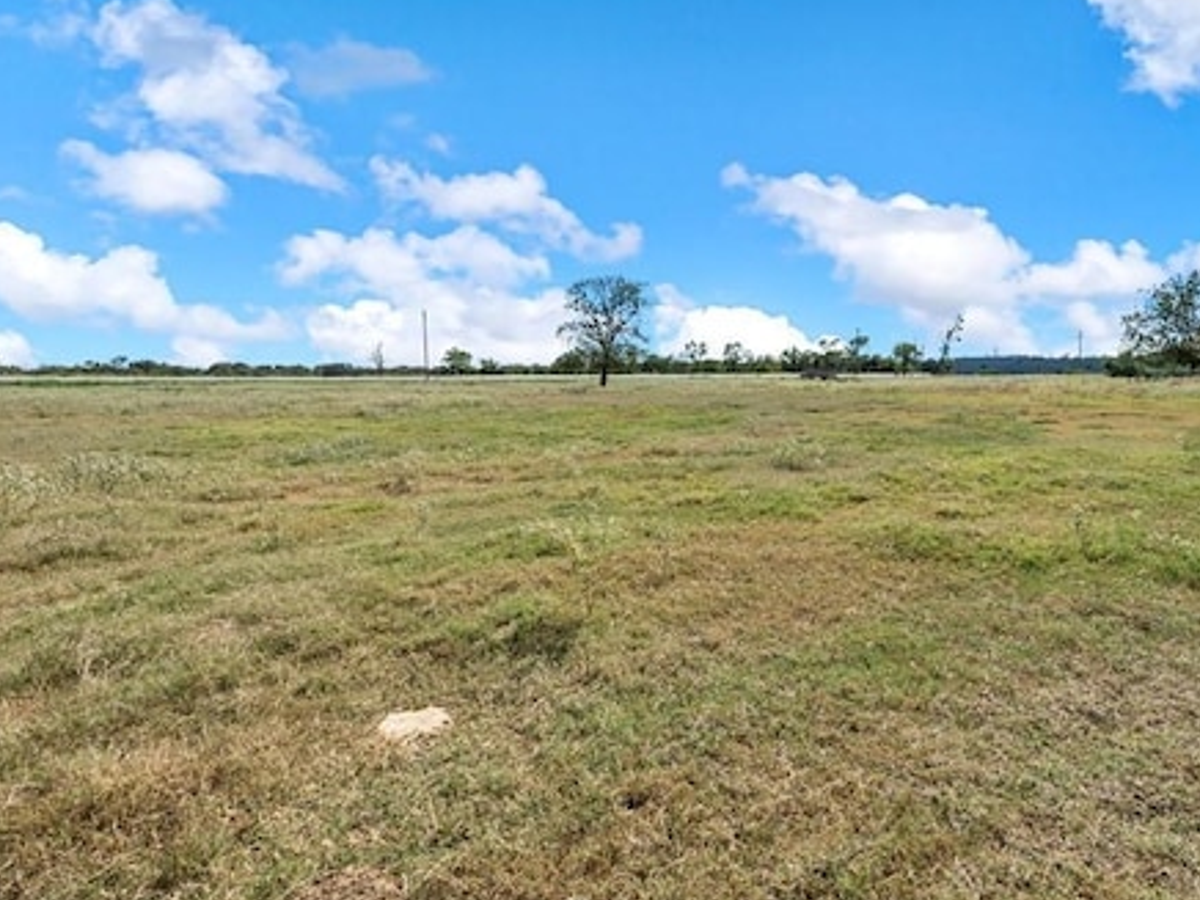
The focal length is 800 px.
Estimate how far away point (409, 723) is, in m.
4.418
